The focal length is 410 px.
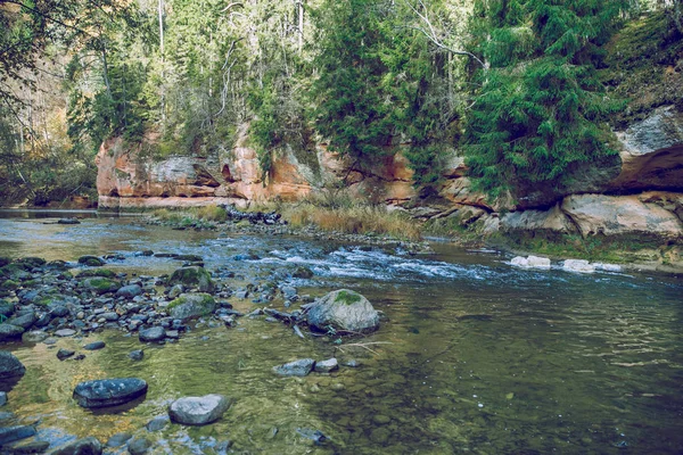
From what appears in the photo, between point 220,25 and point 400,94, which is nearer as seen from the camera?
point 400,94

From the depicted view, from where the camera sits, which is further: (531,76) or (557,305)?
(531,76)

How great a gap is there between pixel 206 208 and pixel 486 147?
1746cm

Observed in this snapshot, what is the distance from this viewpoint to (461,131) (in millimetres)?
21656

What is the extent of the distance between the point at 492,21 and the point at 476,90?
3129mm

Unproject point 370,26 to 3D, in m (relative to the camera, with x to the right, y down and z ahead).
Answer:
(1.74, -12.04, 24.69)

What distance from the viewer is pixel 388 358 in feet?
14.9

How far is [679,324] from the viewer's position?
6078 mm

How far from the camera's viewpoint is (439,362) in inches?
176

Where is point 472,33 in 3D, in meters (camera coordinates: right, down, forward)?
(5.50, -8.13, 17.25)

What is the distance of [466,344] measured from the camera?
506cm

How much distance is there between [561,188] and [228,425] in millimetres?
14517

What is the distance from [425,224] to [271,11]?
771 inches

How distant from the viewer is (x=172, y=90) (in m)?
35.6

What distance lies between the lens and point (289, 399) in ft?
11.6

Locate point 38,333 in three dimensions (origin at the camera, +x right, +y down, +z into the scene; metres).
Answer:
(-3.58, 1.26, 4.87)

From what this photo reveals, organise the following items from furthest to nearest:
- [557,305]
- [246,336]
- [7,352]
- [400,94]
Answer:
[400,94] > [557,305] > [246,336] > [7,352]

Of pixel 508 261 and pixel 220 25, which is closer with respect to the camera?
pixel 508 261

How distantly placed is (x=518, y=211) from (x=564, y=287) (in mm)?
8653

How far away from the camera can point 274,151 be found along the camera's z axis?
2842 centimetres

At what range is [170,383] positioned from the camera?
3732 millimetres

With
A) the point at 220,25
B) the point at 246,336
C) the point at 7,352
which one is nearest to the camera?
the point at 7,352

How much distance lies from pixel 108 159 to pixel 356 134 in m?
26.6
